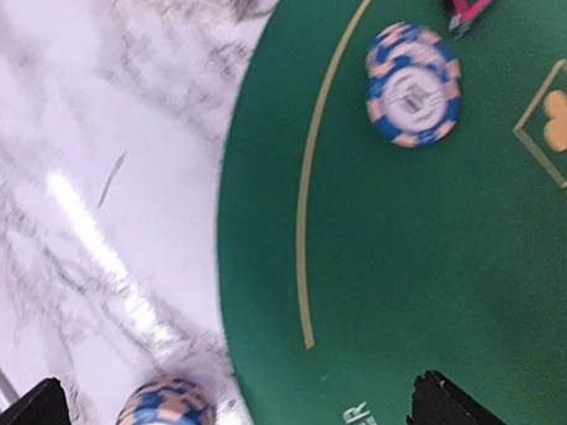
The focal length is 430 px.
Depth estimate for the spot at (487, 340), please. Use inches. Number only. 7
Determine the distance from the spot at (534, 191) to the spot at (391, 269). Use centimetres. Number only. 9
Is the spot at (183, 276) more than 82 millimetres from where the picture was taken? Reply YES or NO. YES
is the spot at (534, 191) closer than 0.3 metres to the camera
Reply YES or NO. YES
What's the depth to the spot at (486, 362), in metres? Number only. 0.19
